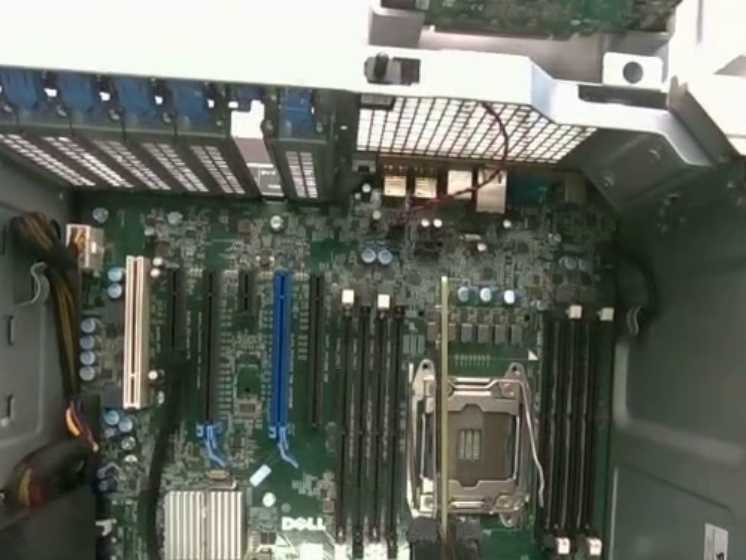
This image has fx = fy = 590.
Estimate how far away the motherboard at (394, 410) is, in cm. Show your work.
Actual span ≈ 30.4 cm
Edge pixels: (103, 428), (607, 398)
Span in pixels = √((607 - 103)² + (428 - 398)²) = 505 px
Depth = focal length · actual span / span in pixels = 590 · 30.4 / 505 = 35.5 cm
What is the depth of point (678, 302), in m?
0.31
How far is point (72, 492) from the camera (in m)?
0.30
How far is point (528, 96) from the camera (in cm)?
20.9
